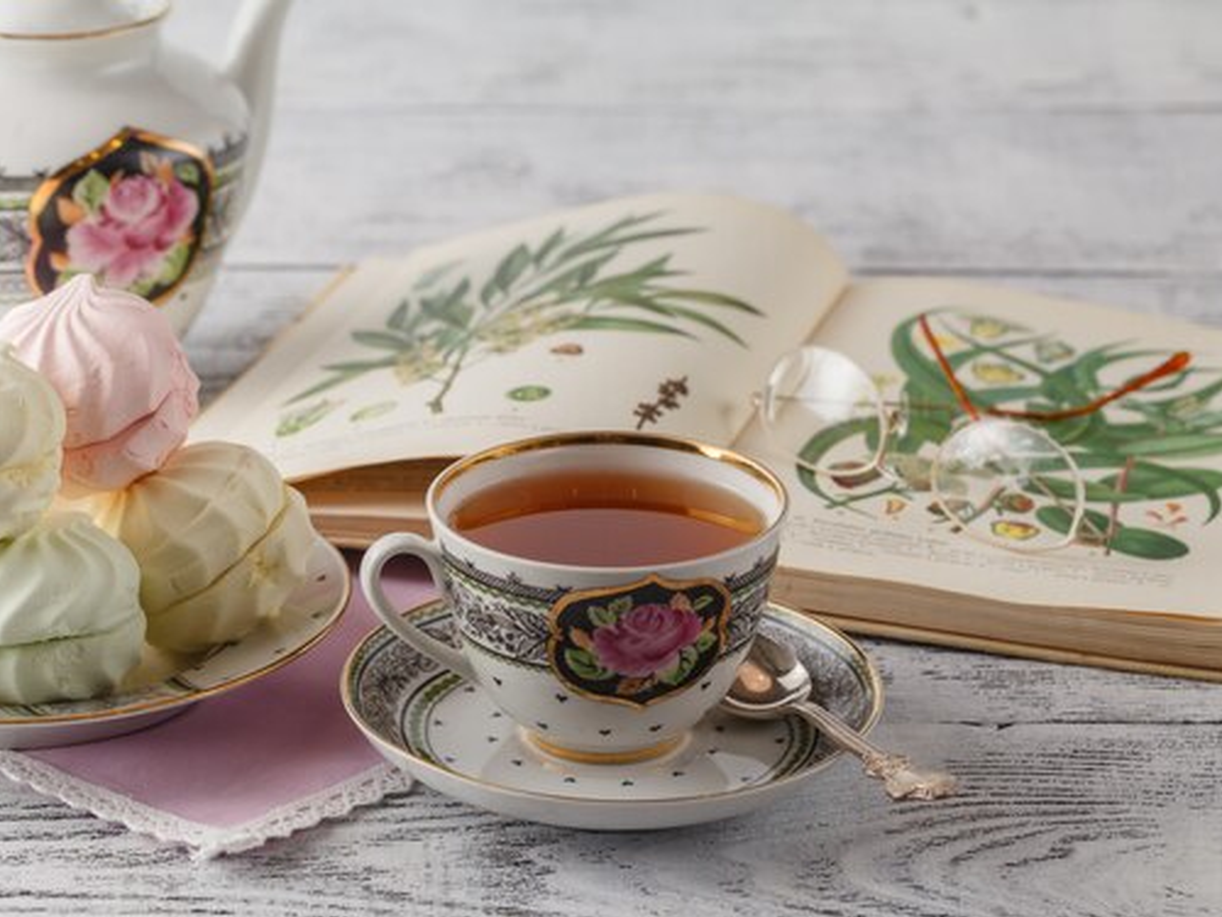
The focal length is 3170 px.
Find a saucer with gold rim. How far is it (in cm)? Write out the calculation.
Location: (597, 793)
Edges: (353, 720), (866, 729)
Apparent size = sqrt((866 - 353)^2 + (729 - 720)^2) = 513 px
Actual size ≈ 14.0 cm
Distance = focal length * actual size / apparent size = 3170 * 14.0 / 513 = 86.5 cm
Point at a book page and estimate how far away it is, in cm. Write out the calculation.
Location: (538, 338)
Edges: (196, 426), (841, 265)
Apparent size = sqrt((841 - 196)^2 + (426 - 265)^2) = 665 px
Actual size ≈ 23.7 cm
Distance = focal length * actual size / apparent size = 3170 * 23.7 / 665 = 113.0 cm
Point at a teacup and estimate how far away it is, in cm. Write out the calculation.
Location: (595, 585)
Edges: (370, 595), (771, 570)
Apparent size = sqrt((771 - 370)^2 + (595 - 570)^2) = 402 px
Actual size ≈ 10.7 cm
Distance = focal length * actual size / apparent size = 3170 * 10.7 / 402 = 84.4 cm
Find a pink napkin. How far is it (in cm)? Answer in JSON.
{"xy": [235, 754], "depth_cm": 88.7}
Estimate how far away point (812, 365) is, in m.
1.10
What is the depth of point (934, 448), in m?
1.06
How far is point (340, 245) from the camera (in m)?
1.36
